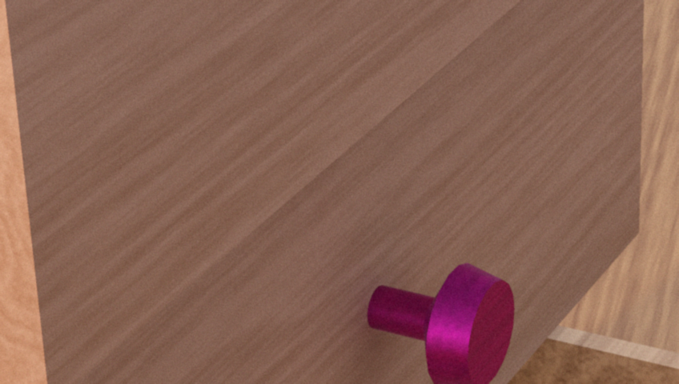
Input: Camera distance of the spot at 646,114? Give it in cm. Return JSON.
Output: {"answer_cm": 137.5}
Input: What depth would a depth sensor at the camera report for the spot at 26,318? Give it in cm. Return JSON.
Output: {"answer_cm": 36.7}
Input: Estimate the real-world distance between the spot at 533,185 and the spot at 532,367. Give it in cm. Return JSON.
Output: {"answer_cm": 11.8}
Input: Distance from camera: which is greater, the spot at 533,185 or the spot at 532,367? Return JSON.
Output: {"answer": "spot at 532,367"}
